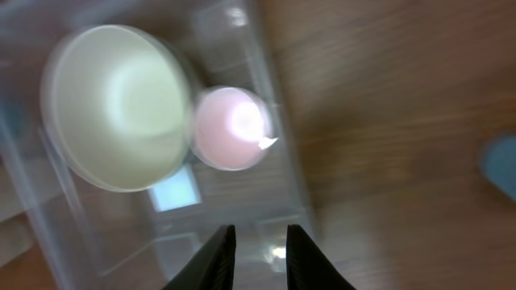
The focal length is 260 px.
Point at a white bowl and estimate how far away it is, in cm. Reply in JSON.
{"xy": [115, 89], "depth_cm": 32.8}
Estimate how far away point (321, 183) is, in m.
0.328
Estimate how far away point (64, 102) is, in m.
0.293
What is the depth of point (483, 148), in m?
0.279
